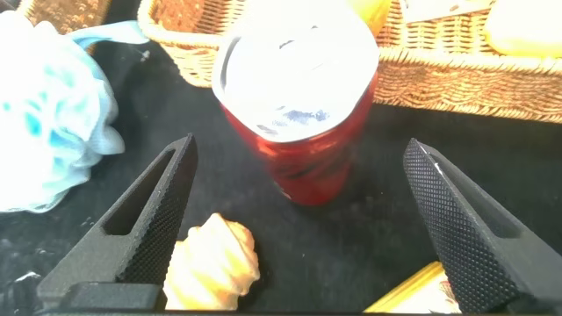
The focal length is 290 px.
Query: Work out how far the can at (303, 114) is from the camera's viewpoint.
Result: Roughly 89mm.
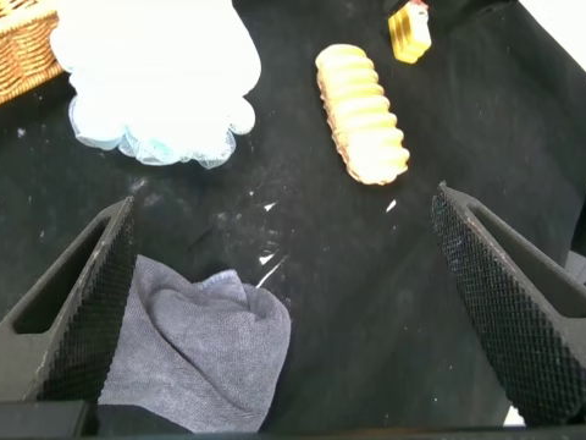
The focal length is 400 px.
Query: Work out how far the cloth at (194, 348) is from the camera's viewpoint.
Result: Roughly 220mm.
